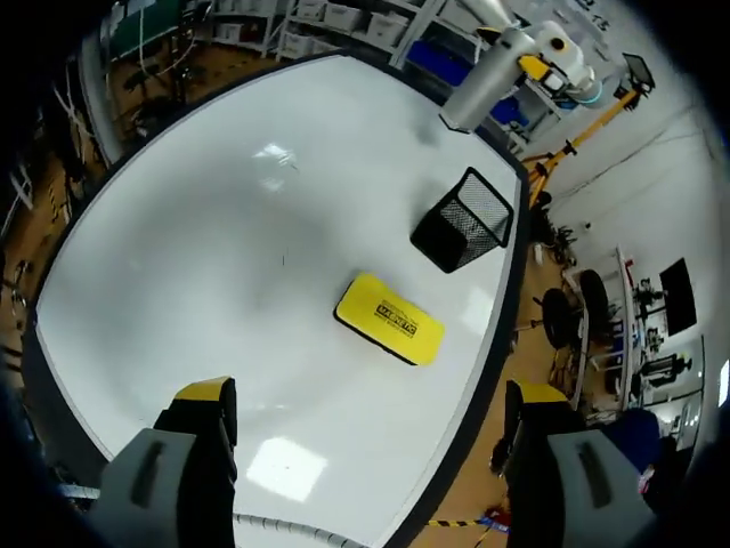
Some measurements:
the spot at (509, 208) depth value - 244mm.
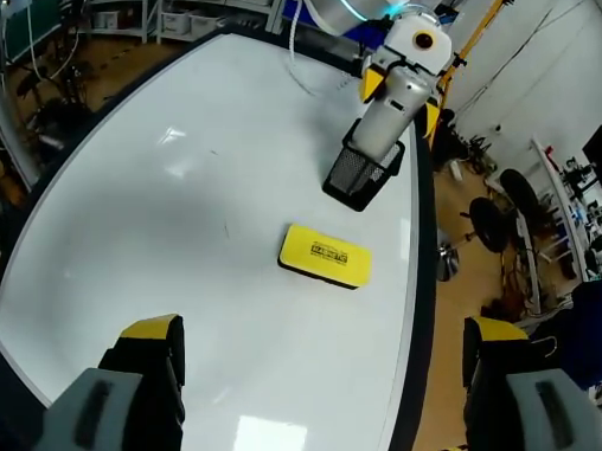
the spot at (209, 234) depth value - 291mm.
